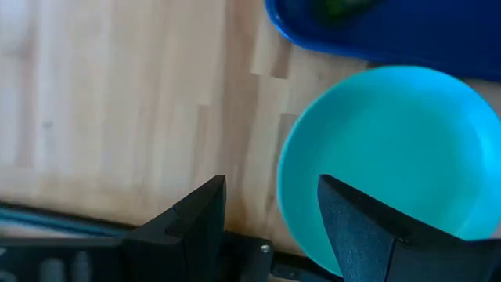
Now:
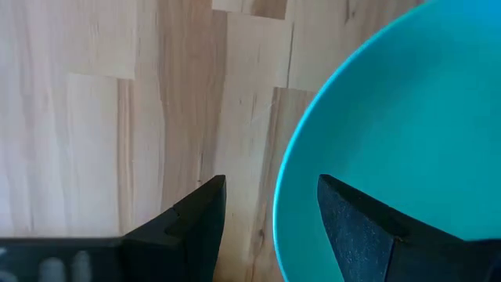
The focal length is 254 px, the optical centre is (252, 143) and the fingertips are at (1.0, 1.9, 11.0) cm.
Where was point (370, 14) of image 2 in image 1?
[332, 78]
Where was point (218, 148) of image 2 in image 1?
[250, 145]
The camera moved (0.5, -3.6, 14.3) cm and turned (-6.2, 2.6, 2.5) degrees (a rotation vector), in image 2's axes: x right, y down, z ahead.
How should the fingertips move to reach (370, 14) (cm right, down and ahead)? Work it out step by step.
Match in image 1: (332, 78)
Lens distortion: small
With the camera's turn undone = (332, 78) rotated by (6.2, -2.6, -2.5) degrees = (318, 46)
Disparity in x = 318 - 370 = -52 px
Pixels from centre = 318 - 252 = 66 px
Depth = (focal length × move right - pixels from centre × move ahead) / disparity = (254 × 0.5 - 66 × 14.3) / (-52) = (127 - 943.8) / (-52) = -816.8 / (-52) = 15.7 cm
Right of the camera = (x - centre x) × depth / focal length = (370 - 252) × 15.7 / 254 = 7.3 cm
Down from the camera = (y - centre y) × depth / focal length = (14 - 143) × 15.7 / 254 = -8.0 cm
Offset = (right, down, depth) - fingertips = (7.3, -8.0, 15.7) - (1.0, 1.9, 11.0) = (6.3, -9.9, 4.7) cm
Between the fingers? no
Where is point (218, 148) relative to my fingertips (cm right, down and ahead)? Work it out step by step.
Match in image 1: (250, 145)
Lens distortion: small
With the camera's turn undone = (250, 145) rotated by (6.2, -2.6, -2.5) degrees = (238, 118)
Disparity in y = 118 - 148 = -30 px
Pixels from centre = 118 - 143 = -25 px
Depth = (focal length × move down - pixels from centre × move ahead) / disparity = (254 × (-3.6) - (-25) × 14.3) / (-30) = (-914.4 - (-357.5)) / (-30) = -556.9 / (-30) = 18.6 cm
Right of the camera = (x - centre x) × depth / focal length = (218 - 252) × 18.6 / 254 = -2.5 cm
Down from the camera = (y - centre y) × depth / focal length = (148 - 143) × 18.6 / 254 = 0.4 cm
Offset = (right, down, depth) - fingertips = (-2.5, 0.4, 18.6) - (1.0, 1.9, 11.0) = (-3.5, -1.5, 7.6) cm
Between the fingers? no
